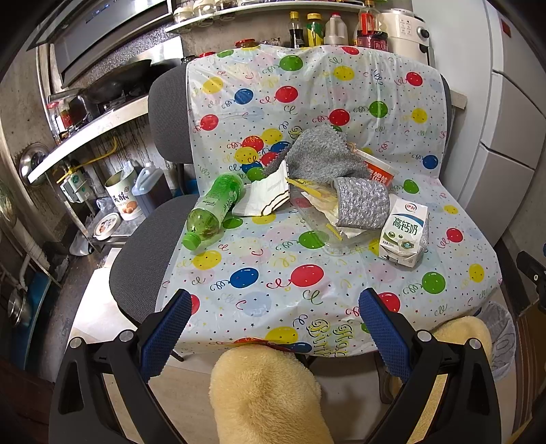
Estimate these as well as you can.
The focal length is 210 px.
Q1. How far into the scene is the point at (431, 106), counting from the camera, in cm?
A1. 35.2 centimeters

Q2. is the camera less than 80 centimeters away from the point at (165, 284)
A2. yes

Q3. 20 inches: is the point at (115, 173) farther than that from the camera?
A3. yes

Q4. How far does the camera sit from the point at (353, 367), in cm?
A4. 56.7 centimeters

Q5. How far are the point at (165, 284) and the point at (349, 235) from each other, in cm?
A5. 32.0 centimeters

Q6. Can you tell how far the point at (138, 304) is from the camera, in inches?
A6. 12.0 inches

